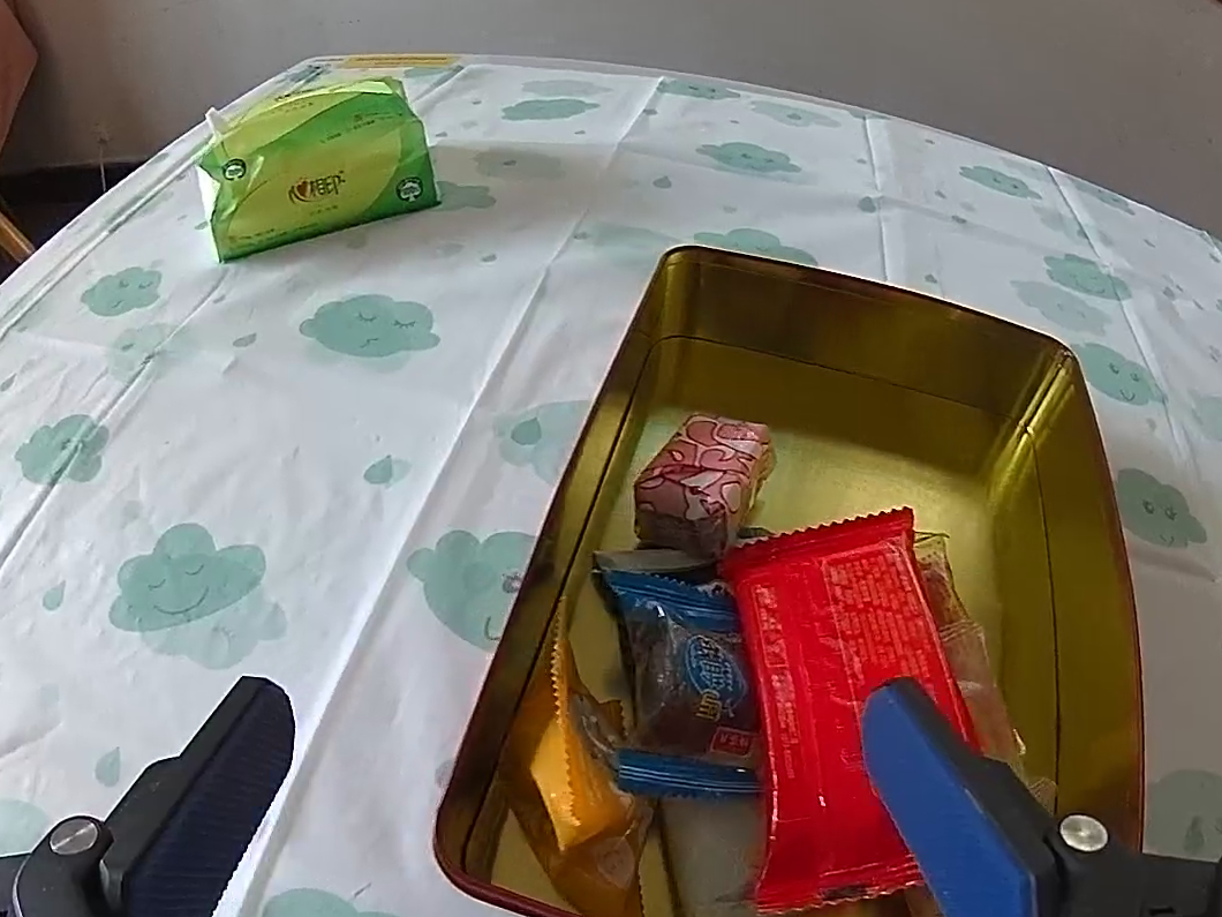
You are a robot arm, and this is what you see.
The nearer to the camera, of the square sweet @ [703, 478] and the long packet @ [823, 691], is the long packet.
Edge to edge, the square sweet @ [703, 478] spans 0.04 m.
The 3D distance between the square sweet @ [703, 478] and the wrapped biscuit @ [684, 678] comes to 0.07 m.
